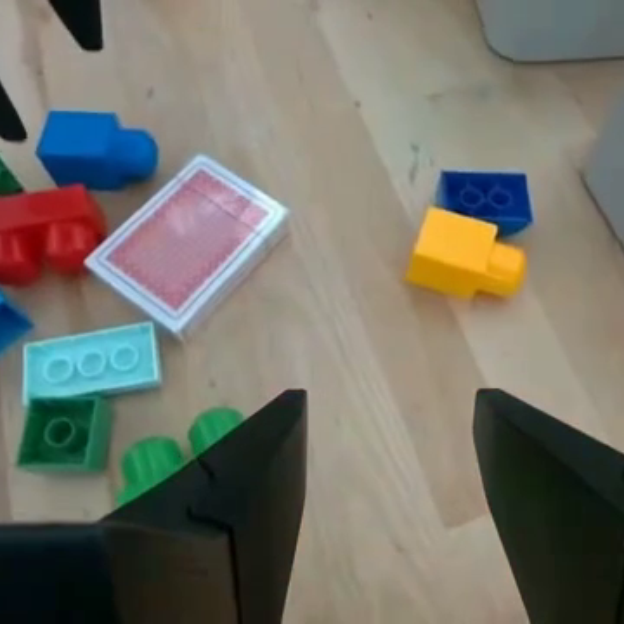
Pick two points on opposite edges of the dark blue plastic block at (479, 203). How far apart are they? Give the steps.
Real size ≈ 5.3 cm
Opposite edges: (435, 202), (530, 205)
Apparent size = sqrt((530 - 435)^2 + (205 - 202)^2) = 95 px
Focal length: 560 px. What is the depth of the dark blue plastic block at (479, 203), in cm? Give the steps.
Depth = focal length * real size / apparent size = 560 * 5.3 / 95 = 31.2 cm
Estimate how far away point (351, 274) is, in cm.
30.9
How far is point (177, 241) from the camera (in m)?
0.296
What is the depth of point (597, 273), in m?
0.313
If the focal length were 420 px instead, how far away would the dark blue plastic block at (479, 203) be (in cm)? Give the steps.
Depth = focal length * real size / apparent size = 420 * 5.3 / 95 = 23.4 cm
